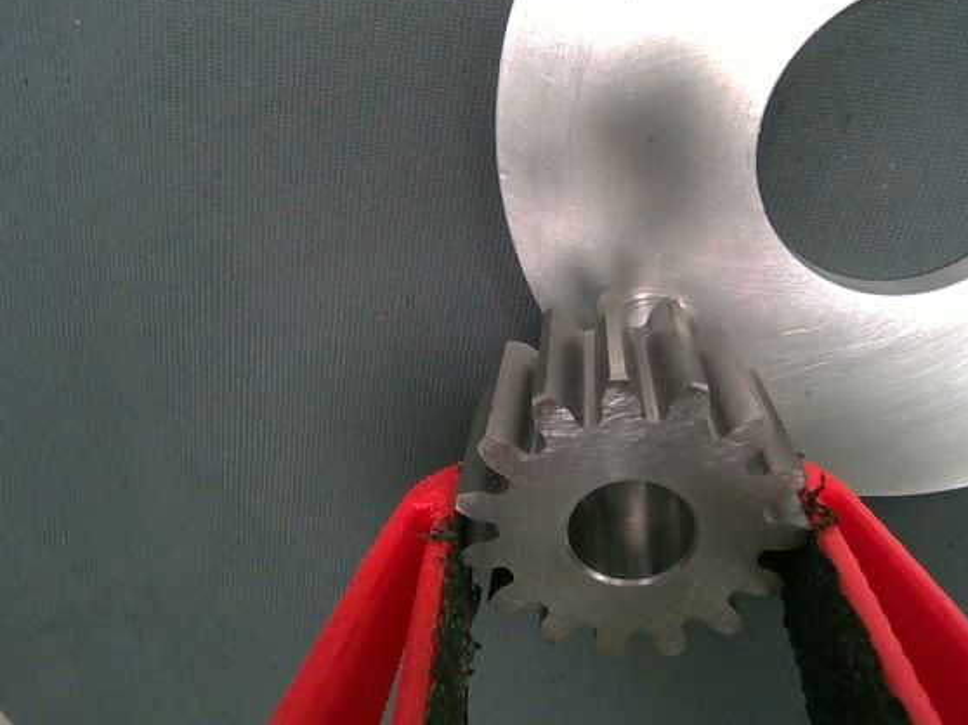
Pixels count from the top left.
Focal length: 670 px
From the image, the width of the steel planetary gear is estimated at 3.9 cm.
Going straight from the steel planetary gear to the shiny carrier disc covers 5.9 cm.
